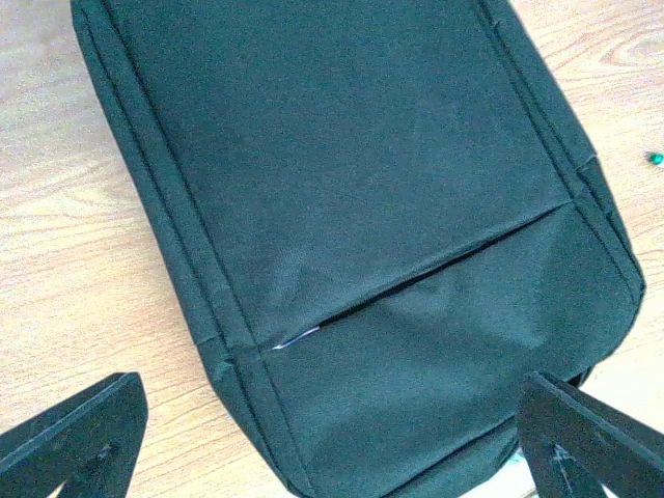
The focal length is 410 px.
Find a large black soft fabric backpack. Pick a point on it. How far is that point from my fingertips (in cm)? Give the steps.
Where the fingertips would meet: at (331, 397), depth ≈ 9.5 cm
Large black soft fabric backpack: at (353, 208), depth ≈ 26.2 cm
Ahead = object depth - fingertip depth = 26.2 - 9.5 = 16.7 cm
Right of the fingertips ≈ 1.6 cm
Down from the fingertips ≈ -6.2 cm
Distance = √(ahead² + right² + down²) = √(16.7² + 1.6² + (-6.2)²) = 17.9 cm
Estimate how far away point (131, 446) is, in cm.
8.9
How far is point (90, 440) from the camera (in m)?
0.074
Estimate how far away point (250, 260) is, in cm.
25.7
